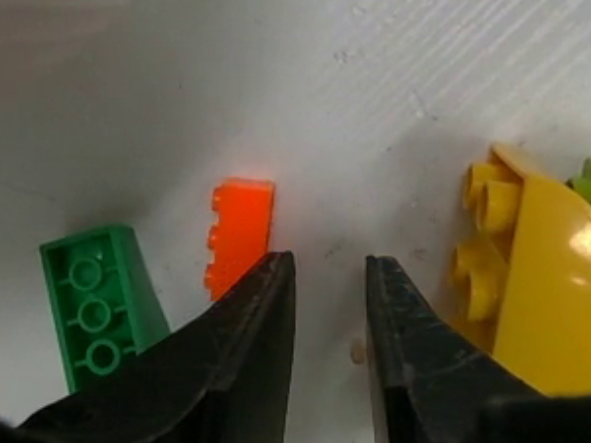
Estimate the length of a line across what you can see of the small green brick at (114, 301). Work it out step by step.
Real span ≈ 1.9 cm
Opposite edges: (53, 320), (153, 290)
Span in pixels = √((153 - 53)² + (320 - 290)²) = 104 px
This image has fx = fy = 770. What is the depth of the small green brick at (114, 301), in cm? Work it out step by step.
Depth = focal length × real span / span in pixels = 770 × 1.9 / 104 = 14.1 cm
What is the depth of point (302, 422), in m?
0.164
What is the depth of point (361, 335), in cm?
16.0
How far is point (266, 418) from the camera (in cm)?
11.4
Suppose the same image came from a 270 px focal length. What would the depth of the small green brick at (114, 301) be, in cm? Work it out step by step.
Depth = focal length × real span / span in pixels = 270 × 1.9 / 104 = 4.9 cm
